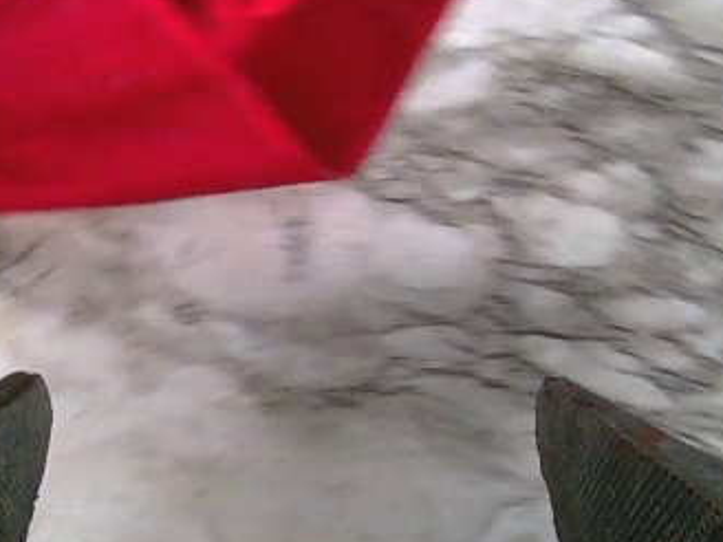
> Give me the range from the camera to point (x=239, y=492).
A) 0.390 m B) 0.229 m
B
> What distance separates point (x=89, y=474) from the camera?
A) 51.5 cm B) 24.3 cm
B
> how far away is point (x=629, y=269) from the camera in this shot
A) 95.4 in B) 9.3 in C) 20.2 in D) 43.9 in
B
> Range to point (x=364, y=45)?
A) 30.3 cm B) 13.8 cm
A
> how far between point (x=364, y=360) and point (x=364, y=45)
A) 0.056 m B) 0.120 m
B
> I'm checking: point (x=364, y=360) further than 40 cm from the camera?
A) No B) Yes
A
